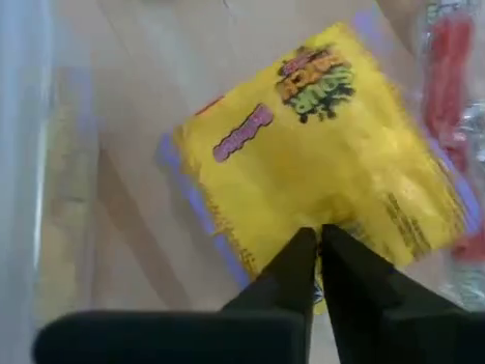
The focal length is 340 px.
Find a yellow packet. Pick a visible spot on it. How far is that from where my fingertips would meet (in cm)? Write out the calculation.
Where the fingertips would meet: pixel (320, 245), depth: about 10.9 cm
Yellow packet: pixel (314, 156), depth: about 10.6 cm
Ahead = object depth - fingertip depth = 10.6 - 10.9 = -0.3 cm
Right of the fingertips: about -0.2 cm
Down from the fingertips: about -2.9 cm
Total distance = sqrt(ahead^2 + right^2 + down^2) = sqrt((-0.3)^2 + (-0.2)^2 + (-2.9)^2) = 2.9 cm
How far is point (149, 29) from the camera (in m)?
0.12
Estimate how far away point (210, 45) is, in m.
0.12
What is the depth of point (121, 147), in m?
0.12
